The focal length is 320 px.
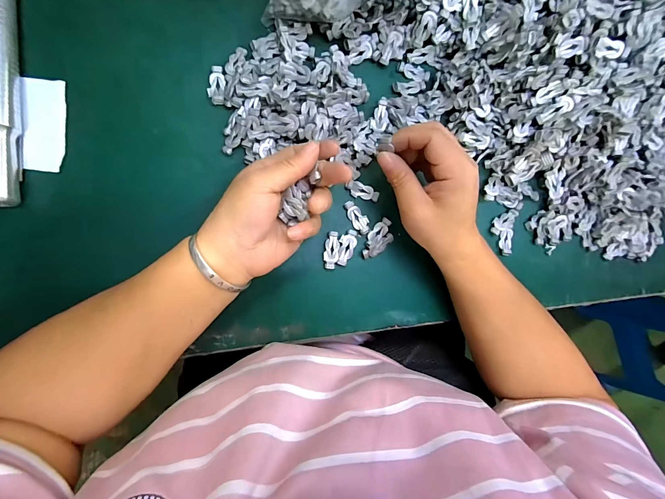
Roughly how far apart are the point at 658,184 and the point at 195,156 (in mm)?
457

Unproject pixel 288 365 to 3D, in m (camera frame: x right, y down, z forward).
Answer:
(-0.036, 0.094, 0.259)

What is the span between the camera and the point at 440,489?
18.7cm

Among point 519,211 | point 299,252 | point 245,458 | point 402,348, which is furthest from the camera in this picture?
point 402,348

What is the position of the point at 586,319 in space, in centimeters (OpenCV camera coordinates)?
(84.1, 23.2, 105.9)

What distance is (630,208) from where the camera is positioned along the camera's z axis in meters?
0.329

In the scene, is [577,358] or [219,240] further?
[577,358]

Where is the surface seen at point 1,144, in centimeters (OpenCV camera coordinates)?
(-25.5, -8.1, 24.6)

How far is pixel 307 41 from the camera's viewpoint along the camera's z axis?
303 mm

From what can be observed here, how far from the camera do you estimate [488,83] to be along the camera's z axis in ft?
0.981

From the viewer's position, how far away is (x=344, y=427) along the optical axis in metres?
0.218

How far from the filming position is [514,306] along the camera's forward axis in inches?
10.82

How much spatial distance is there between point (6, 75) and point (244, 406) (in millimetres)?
311

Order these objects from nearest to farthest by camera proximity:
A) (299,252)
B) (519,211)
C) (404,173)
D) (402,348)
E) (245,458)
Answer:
(245,458) → (404,173) → (299,252) → (519,211) → (402,348)

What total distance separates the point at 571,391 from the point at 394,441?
0.169 meters

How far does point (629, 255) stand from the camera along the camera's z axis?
35.7 cm

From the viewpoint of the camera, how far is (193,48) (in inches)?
11.15

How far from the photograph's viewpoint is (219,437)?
199 mm

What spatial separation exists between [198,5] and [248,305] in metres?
0.272

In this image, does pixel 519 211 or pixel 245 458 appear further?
pixel 519 211

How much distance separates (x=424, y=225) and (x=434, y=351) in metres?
0.191

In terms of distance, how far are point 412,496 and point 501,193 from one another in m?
0.279

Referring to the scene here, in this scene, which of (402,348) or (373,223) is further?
(402,348)
